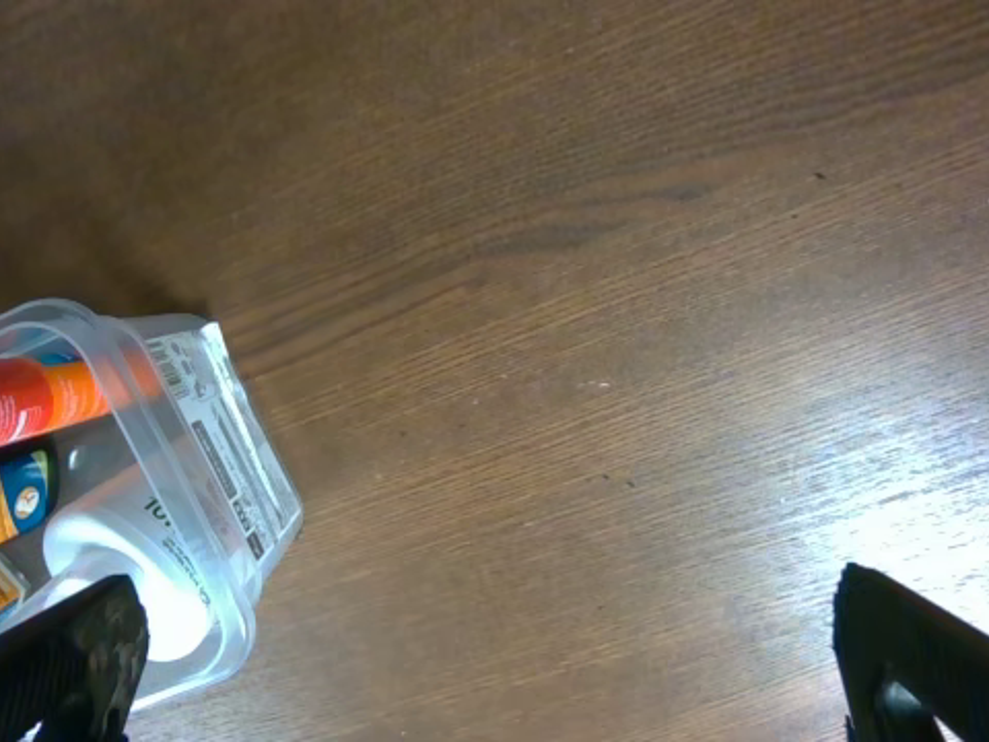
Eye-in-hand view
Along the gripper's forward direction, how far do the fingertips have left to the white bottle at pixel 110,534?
9.6cm from the fingertips.
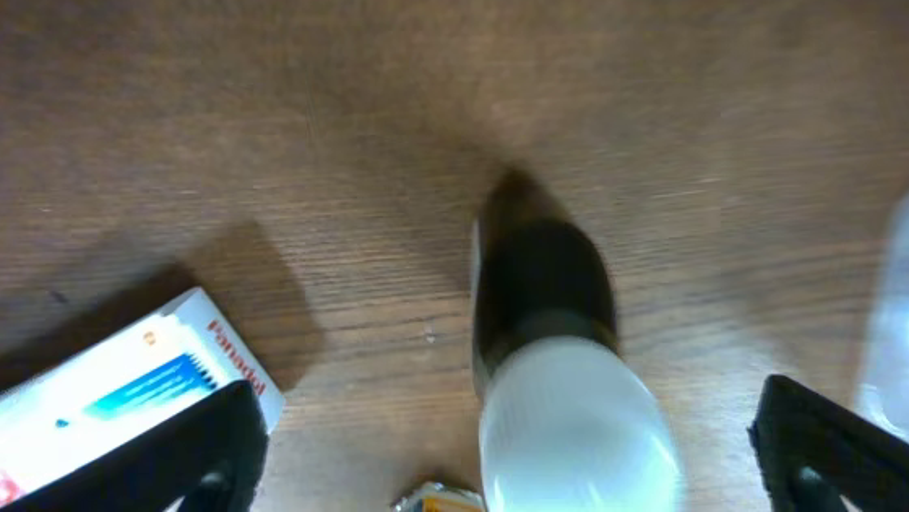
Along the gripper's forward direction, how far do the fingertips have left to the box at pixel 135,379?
4.7cm from the fingertips.
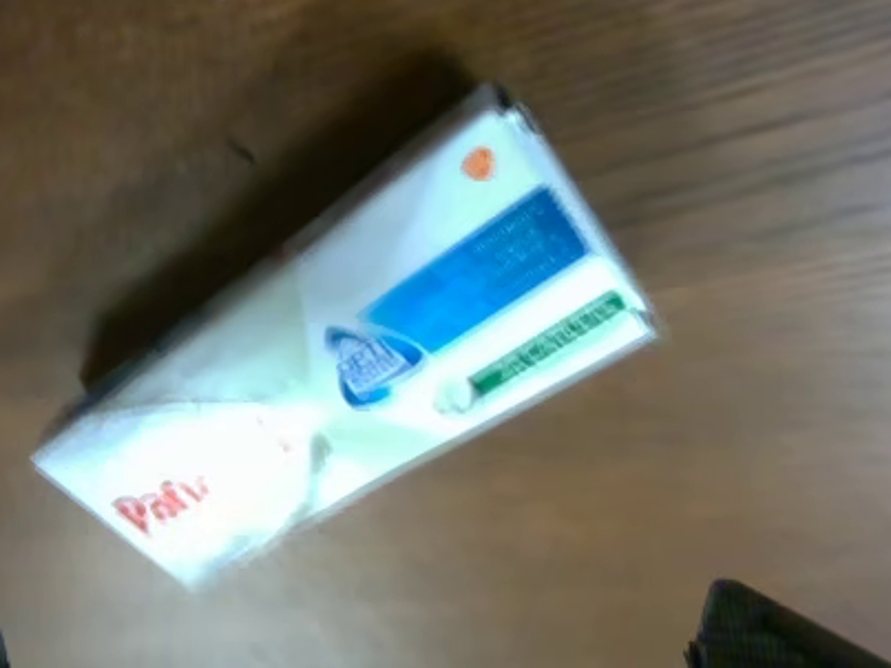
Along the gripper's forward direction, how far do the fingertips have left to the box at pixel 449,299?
4.3cm from the fingertips.
